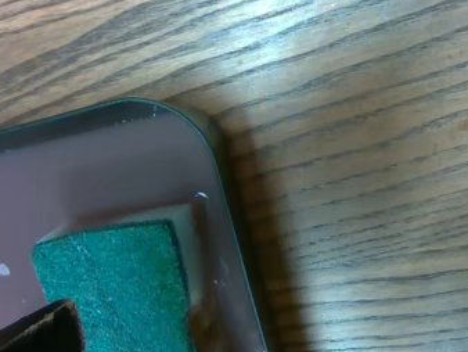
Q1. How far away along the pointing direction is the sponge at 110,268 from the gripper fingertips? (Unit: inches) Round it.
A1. 2 in.

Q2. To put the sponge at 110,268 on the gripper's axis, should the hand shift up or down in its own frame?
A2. Down.

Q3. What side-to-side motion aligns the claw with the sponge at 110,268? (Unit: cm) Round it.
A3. 7 cm to the left.

